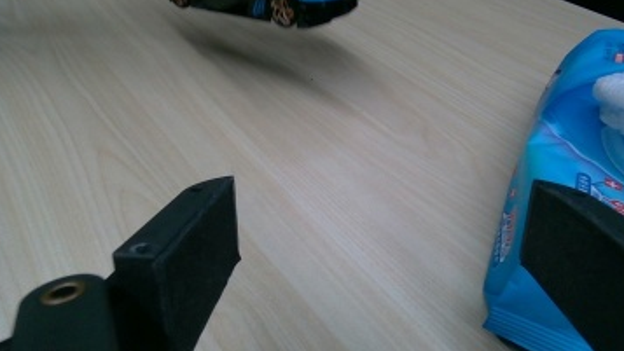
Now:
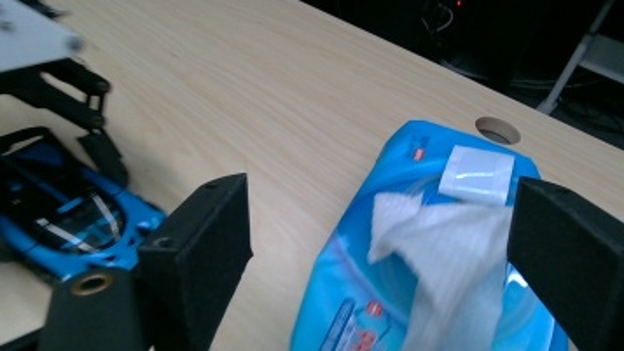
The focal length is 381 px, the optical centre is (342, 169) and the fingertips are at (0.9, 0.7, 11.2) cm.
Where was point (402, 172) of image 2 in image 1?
[606, 71]
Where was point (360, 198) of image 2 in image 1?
[561, 94]
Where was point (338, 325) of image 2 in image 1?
[582, 190]
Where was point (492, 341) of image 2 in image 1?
out of view
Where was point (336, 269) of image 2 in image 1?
[557, 149]
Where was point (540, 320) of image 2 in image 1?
out of view
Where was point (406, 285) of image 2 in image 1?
out of view
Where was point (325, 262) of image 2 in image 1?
[541, 144]
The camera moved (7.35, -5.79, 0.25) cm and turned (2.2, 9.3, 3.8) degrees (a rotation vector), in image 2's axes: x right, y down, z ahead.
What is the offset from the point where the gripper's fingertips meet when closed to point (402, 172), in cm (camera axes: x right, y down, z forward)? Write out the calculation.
Same point in image 1: (606, 71)
Lens distortion: small
Without the rotation = (606, 71) rotated by (-2.2, -9.3, -3.8) degrees = (516, 81)
Shift in x = 516 - 402 = 114 px
Pixels from centre = 516 - 342 = 174 px
Depth = (focal length × move right - pixels from centre × move ahead) / shift = (381 × 7.35 - 174 × 0.25) / 114 = (2800.35 - 43.5) / 114 = 2756.85 / 114 = 24.2 cm
Right of the camera = (x - centre x) × depth / focal length = (402 - 342) × 24.2 / 381 = 3.8 cm
Down from the camera = (y - centre y) × depth / focal length = (172 - 169) × 24.2 / 381 = 0.2 cm
Offset = (right, down, depth) - fingertips = (3.8, 0.2, 24.2) - (0.9, 0.7, 11.2) = (2.9, -0.5, 13.0) cm
Would the fingertips close on that exact spot? no
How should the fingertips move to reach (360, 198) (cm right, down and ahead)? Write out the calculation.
Same point in image 1: (561, 94)
Lens distortion: small
Without the rotation = (561, 94) rotated by (-2.2, -9.3, -3.8) degrees = (480, 103)
Shift in x = 480 - 360 = 120 px
Pixels from centre = 480 - 342 = 138 px
Depth = (focal length × move right - pixels from centre × move ahead) / shift = (381 × 7.35 - 138 × 0.25) / 120 = (2800.35 - 34.5) / 120 = 2765.85 / 120 = 23.0 cm
Right of the camera = (x - centre x) × depth / focal length = (360 - 342) × 23.0 / 381 = 1.1 cm
Down from the camera = (y - centre y) × depth / focal length = (198 - 169) × 23.0 / 381 = 1.8 cm
Offset = (right, down, depth) - fingertips = (1.1, 1.8, 23.0) - (0.9, 0.7, 11.2) = (0.2, 1.1, 11.8) cm
Would the fingertips close on that exact spot? no
